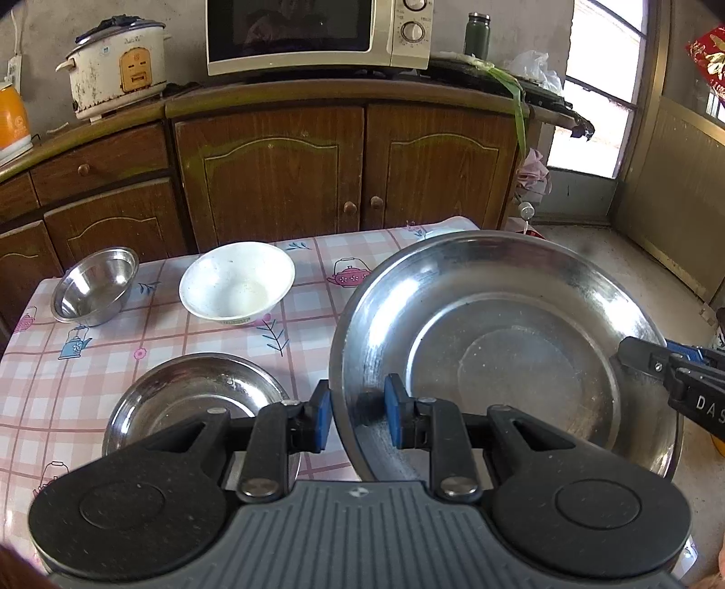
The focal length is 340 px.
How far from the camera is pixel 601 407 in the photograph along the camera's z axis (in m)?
0.16

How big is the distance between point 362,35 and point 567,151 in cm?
153.6

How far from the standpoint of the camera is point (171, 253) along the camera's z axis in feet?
2.31

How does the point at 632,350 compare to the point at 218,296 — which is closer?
the point at 632,350

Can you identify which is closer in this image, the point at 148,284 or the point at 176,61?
the point at 148,284

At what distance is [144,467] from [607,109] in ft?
7.51

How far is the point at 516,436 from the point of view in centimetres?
7.5

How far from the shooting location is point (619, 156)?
1555 millimetres

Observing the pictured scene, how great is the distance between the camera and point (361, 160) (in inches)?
26.04

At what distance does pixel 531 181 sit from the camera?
92.2cm

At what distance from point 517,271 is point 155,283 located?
0.52 m

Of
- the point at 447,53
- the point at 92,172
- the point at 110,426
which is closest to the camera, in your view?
the point at 110,426

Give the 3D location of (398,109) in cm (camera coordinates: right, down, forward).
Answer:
(7.6, -40.4, 60.0)

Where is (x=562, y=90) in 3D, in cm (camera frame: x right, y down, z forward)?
(70.4, -76.3, 84.5)

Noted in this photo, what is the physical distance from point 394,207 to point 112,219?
66.7 centimetres

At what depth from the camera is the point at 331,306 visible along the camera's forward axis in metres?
0.47

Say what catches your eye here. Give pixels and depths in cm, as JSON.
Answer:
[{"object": "white bowl", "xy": [236, 283], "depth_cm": 47.2}, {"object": "small steel bowl", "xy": [95, 286], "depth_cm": 44.2}, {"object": "checked tablecloth", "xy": [150, 326], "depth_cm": 41.8}, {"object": "large steel plate", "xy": [503, 345], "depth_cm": 19.6}]

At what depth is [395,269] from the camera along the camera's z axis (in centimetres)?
20.3
